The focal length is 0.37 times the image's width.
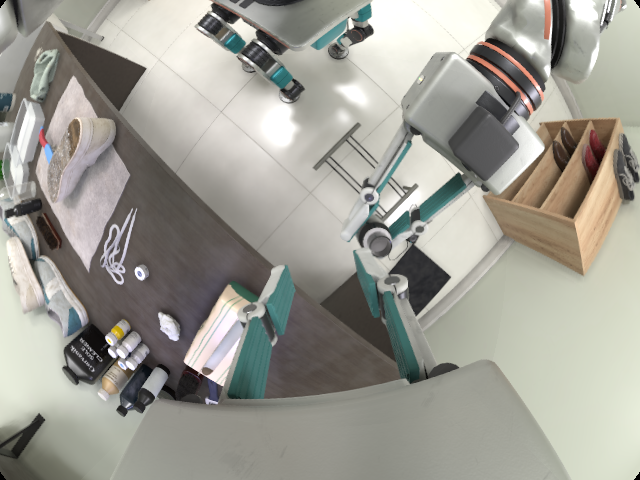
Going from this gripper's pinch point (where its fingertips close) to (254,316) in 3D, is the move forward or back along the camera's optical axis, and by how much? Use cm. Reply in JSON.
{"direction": "back", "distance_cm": 4.9}

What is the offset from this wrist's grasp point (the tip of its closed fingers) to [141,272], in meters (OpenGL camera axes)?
(-0.352, -0.034, -0.203)

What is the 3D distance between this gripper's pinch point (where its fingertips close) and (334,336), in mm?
295

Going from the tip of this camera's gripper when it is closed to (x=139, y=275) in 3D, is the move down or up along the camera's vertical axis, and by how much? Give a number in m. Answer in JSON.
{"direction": "down", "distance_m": 0.040}

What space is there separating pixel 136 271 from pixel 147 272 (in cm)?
2.5

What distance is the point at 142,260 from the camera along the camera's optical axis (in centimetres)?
38.1

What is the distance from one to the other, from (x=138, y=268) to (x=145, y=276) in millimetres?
21

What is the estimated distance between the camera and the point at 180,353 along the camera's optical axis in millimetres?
449

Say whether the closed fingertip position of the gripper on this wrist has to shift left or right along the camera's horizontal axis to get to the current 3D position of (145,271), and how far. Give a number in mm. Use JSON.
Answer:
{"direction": "left", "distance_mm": 345}

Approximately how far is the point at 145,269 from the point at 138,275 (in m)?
0.02

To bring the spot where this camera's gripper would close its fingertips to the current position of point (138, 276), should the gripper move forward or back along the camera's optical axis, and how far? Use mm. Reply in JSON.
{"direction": "forward", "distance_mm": 206}

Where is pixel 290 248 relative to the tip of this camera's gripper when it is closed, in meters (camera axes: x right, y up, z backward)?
(-0.147, -0.012, -0.994)

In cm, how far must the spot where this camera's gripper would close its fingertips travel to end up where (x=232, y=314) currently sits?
22.8

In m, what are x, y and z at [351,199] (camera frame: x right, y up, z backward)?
(0.147, 0.189, -1.094)

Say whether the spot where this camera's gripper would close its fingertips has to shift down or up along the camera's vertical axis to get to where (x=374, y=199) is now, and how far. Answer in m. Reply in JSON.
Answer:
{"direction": "up", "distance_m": 0.065}

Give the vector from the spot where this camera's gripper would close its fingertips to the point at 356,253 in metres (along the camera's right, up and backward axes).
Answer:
(0.024, 0.020, -0.004)

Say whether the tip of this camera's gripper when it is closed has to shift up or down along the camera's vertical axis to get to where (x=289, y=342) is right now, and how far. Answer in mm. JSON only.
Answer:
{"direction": "down", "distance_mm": 167}

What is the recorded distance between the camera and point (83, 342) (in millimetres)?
376

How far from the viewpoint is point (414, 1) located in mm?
758

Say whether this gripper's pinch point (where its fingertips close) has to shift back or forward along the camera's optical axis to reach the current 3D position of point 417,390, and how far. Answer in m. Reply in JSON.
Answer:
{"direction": "back", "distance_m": 0.129}
